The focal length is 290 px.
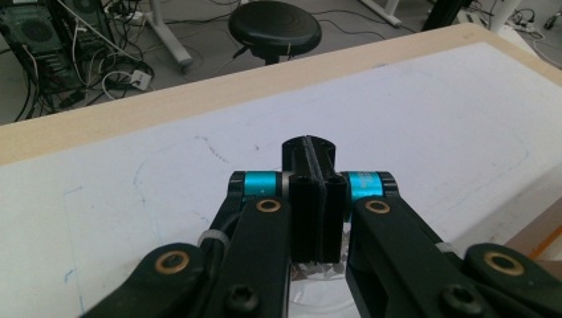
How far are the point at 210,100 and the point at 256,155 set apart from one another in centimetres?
9.9

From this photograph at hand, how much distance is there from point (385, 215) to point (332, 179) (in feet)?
0.071

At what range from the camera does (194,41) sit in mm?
1573

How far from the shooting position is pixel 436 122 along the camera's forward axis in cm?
34.8

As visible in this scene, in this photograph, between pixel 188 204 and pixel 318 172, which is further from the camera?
pixel 188 204

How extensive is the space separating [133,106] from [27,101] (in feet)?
3.690

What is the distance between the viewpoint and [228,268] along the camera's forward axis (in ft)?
0.180

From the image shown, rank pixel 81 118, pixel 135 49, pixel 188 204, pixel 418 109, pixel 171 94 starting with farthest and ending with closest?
pixel 135 49
pixel 418 109
pixel 171 94
pixel 81 118
pixel 188 204

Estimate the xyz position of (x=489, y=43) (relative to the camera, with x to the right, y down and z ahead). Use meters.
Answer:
(0.396, -0.220, 0.542)

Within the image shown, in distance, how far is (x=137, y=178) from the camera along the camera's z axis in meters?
0.244

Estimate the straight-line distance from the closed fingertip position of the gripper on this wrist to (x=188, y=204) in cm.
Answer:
15.4

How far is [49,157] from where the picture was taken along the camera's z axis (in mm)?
244

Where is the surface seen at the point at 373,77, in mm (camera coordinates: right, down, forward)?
(125, -111, 389)

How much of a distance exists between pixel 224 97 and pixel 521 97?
421 millimetres

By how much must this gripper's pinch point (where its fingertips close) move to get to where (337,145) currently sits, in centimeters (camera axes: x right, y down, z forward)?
(4.9, -1.6, 18.9)

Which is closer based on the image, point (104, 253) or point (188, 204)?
point (104, 253)

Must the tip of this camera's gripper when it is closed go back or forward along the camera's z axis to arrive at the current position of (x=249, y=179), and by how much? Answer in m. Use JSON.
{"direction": "back", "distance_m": 0.017}

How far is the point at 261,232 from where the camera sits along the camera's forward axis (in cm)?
6.6

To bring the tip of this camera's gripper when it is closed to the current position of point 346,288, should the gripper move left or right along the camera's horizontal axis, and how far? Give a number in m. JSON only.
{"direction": "right", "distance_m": 0.038}

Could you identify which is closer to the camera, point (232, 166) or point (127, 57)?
point (232, 166)

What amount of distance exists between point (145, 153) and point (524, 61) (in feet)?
2.007

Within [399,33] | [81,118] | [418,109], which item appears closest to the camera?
[81,118]

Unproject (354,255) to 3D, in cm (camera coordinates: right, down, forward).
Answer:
(2.0, 2.7, 8.0)

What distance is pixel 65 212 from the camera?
0.712ft

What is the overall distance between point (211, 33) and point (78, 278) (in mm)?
1684

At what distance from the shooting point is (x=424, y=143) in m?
0.321

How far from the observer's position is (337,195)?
0.283ft
